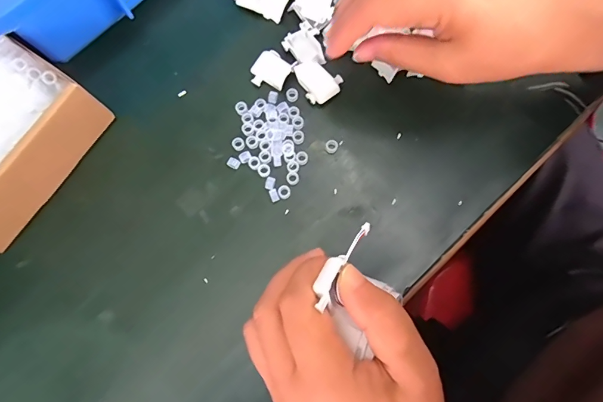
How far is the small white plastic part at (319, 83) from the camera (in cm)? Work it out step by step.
Edge pixels: (303, 61), (326, 102)
Actual size ≈ 3.5 cm
Size in the image = sqrt((326 - 303)^2 + (102 - 61)^2) = 47 px
Focal length ≈ 390 px
Depth = focal length * actual size / size in the image = 390 * 3.5 / 47 = 29.0 cm
